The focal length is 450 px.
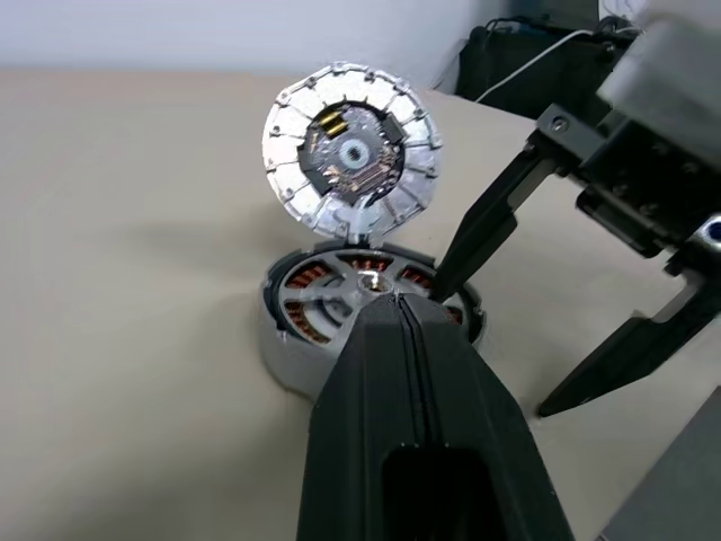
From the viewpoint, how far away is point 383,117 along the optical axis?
21.4 centimetres

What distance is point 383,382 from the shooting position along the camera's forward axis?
65 mm

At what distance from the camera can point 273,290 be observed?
0.186 metres

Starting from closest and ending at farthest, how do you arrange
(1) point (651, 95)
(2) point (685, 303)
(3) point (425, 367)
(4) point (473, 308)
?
(3) point (425, 367)
(1) point (651, 95)
(2) point (685, 303)
(4) point (473, 308)

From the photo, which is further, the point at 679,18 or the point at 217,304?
the point at 217,304

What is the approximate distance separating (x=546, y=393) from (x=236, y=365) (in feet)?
0.412

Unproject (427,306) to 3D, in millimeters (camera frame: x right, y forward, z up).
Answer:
(13, 89, -6)

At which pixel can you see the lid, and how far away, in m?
[348,153], 0.214 m

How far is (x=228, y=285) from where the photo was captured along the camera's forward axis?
220 mm

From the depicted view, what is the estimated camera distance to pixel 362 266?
20.6 cm

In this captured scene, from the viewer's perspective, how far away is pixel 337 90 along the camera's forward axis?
0.683ft

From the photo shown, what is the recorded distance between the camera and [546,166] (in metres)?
0.164

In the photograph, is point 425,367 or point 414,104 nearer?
point 425,367

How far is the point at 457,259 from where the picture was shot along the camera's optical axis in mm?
187

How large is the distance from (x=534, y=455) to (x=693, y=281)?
12.0cm

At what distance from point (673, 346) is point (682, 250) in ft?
0.102

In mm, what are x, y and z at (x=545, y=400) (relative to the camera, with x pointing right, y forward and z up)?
(70, 169, -46)
